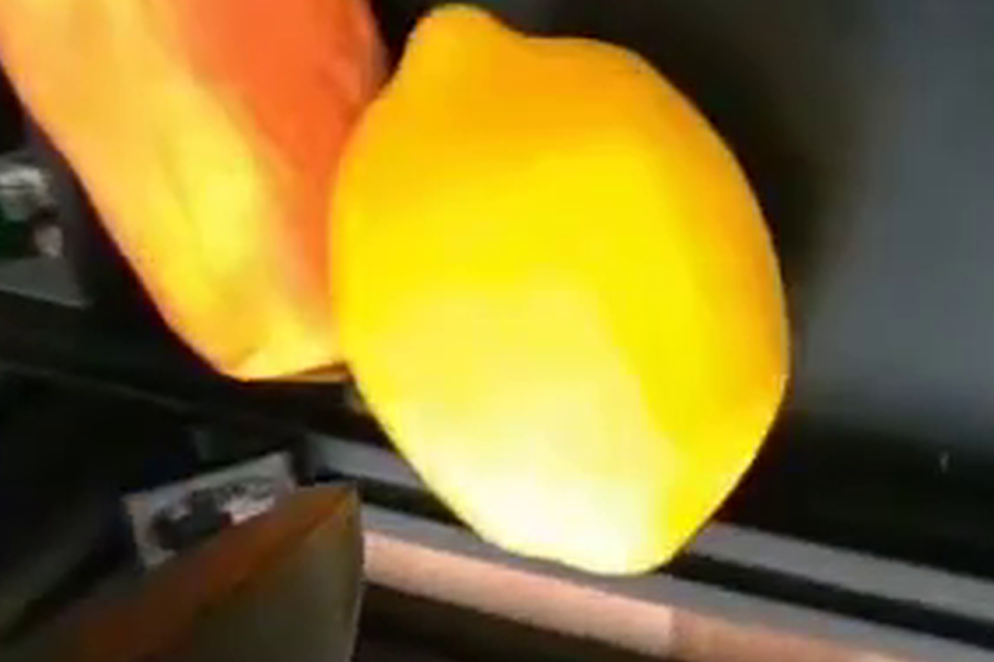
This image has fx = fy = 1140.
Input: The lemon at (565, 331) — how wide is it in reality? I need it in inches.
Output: 2.2 in
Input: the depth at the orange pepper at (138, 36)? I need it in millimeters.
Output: 129 mm
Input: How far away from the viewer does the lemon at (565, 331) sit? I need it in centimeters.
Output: 12.6 cm
